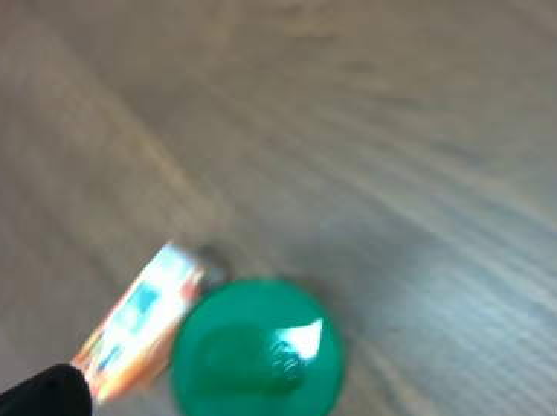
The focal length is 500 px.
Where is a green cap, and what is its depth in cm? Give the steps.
Position in the image: (257, 375)
Edge pixels: (179, 405), (333, 328)
Size in the image = √((333 − 179)² + (405 − 328)²) = 172 px
True size ≈ 6.4 cm
Depth = focal length × true size / size in the image = 500 × 6.4 / 172 = 18.6 cm
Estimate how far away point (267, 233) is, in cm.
27.9
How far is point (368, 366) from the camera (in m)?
0.260
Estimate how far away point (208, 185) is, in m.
0.288
